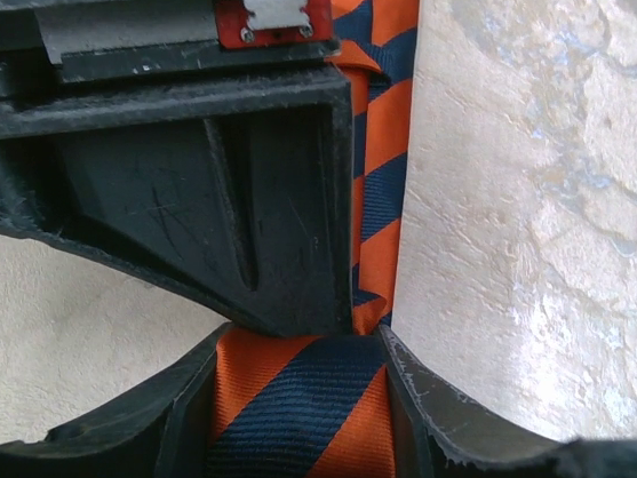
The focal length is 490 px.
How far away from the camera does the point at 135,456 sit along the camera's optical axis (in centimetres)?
7.2

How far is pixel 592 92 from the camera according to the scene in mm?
189

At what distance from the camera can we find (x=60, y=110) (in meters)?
0.077

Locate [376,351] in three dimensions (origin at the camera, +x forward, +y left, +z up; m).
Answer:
(0.121, -0.014, -0.028)

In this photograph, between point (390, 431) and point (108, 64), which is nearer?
point (108, 64)

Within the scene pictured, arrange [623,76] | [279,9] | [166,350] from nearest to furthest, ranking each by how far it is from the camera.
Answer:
[279,9], [166,350], [623,76]

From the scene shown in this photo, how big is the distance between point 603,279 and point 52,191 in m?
0.159

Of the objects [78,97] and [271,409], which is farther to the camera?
[271,409]

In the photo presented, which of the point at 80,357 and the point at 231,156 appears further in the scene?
the point at 80,357

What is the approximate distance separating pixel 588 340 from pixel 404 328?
58mm

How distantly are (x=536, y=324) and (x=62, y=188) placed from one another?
13.7 cm

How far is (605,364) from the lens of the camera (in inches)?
5.80

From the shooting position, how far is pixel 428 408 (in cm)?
8.5

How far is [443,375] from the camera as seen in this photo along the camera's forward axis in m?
0.149

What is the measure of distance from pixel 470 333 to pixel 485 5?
0.143 metres

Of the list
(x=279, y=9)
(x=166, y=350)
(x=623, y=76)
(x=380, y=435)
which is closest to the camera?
(x=279, y=9)

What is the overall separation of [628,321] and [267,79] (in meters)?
0.139

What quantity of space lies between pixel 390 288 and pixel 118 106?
0.106 metres

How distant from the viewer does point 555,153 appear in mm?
178

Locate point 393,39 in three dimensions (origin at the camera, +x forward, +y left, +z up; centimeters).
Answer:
(20.1, -3.1, 8.0)

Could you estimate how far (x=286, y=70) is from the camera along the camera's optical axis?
0.273ft

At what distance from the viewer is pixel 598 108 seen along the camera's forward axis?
186mm

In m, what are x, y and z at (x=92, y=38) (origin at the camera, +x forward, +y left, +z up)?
(0.076, 0.034, 0.030)
